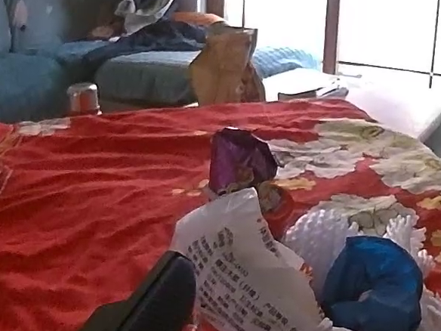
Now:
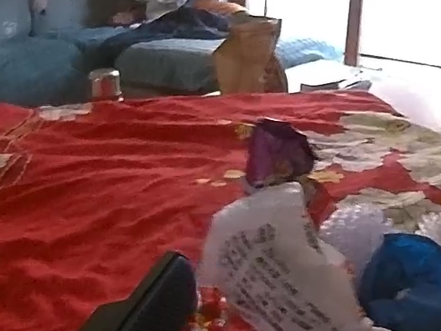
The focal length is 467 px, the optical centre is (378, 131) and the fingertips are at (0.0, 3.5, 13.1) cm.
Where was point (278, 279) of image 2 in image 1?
[238, 281]
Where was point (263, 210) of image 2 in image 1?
[222, 216]
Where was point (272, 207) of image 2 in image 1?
[230, 212]
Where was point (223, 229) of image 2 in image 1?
[185, 235]
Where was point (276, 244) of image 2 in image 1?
[235, 248]
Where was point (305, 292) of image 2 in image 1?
[264, 294]
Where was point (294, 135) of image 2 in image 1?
[255, 143]
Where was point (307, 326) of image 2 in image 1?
[267, 326]
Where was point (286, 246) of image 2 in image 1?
[245, 250]
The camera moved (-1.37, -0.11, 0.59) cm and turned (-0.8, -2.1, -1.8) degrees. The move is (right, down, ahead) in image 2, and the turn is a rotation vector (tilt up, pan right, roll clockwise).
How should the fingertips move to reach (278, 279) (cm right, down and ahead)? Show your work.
Match in image 1: (238, 281)
Lens distortion: too large to triangulate
Depth by eye ≈ 18.2 cm
Right of the camera ≈ -4.1 cm
Down from the camera ≈ 6.1 cm
Offset = (right, down, depth) − fingertips = (-4.1, 6.1, 18.2) − (0.0, 3.5, 13.1) = (-4.1, 2.6, 5.1) cm
Would the fingertips close on that exact spot? no
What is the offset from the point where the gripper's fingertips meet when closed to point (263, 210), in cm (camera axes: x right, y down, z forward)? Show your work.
Match in image 1: (222, 216)
Lens distortion: too large to triangulate
Depth by eye ≈ 18.9 cm
Right of the camera ≈ -4.8 cm
Down from the camera ≈ 3.3 cm
Offset = (right, down, depth) − fingertips = (-4.8, 3.3, 18.9) − (0.0, 3.5, 13.1) = (-4.8, -0.2, 5.8) cm
Would the fingertips close on that exact spot? no
